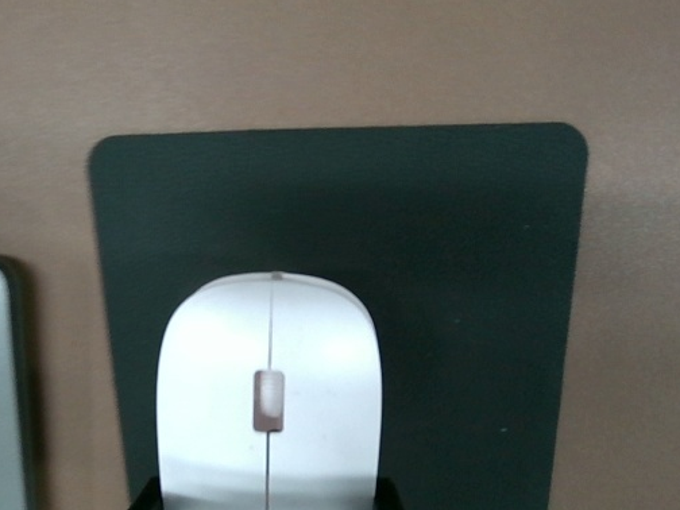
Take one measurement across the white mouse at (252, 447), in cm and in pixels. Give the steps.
Actual size ≈ 5.7 cm
Edge pixels: (158, 447), (378, 447)
Size in pixels = 378 - 158 = 220 px
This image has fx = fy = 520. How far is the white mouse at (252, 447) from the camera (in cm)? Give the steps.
Depth = focal length × actual size / size in pixels = 520 × 5.7 / 220 = 13.5 cm
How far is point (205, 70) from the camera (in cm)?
16.2
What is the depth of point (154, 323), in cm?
18.2
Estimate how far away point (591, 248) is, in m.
0.17
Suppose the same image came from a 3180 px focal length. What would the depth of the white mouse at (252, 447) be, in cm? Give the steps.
Depth = focal length × actual size / size in pixels = 3180 × 5.7 / 220 = 82.4 cm
